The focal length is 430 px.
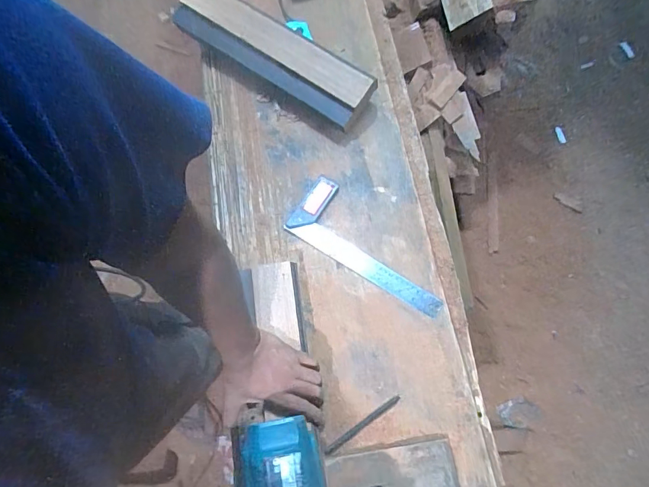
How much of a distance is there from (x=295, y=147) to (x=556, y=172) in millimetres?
1418

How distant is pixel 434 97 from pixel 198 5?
61.9 centimetres

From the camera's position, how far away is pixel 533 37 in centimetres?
210.9

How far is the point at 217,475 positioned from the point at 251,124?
998mm

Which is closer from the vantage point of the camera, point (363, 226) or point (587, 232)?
point (363, 226)

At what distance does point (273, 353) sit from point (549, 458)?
127.9 centimetres

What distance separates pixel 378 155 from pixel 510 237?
104.4cm

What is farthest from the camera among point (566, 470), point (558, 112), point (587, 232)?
point (558, 112)

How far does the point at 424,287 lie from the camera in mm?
732

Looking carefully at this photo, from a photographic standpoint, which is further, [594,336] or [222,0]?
[594,336]

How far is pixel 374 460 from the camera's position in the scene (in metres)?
0.623

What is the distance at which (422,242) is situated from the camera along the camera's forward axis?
0.764 metres

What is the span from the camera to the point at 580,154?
71.37 inches

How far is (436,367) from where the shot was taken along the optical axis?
68.5 centimetres

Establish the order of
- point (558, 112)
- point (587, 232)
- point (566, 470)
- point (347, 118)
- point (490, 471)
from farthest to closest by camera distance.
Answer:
point (558, 112) → point (587, 232) → point (566, 470) → point (347, 118) → point (490, 471)

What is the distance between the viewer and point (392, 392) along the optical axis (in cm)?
67.0

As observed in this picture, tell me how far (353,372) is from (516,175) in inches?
56.09

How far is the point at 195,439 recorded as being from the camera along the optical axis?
1246mm

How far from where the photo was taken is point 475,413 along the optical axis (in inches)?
26.13

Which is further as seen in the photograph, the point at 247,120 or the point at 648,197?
the point at 648,197

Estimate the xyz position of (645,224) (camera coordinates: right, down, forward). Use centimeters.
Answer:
(127.5, -7.4, 170.0)

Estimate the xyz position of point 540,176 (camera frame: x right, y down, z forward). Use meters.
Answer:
(0.905, -0.279, 1.793)

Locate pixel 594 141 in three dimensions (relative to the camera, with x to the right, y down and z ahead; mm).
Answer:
(1148, -432, 1820)
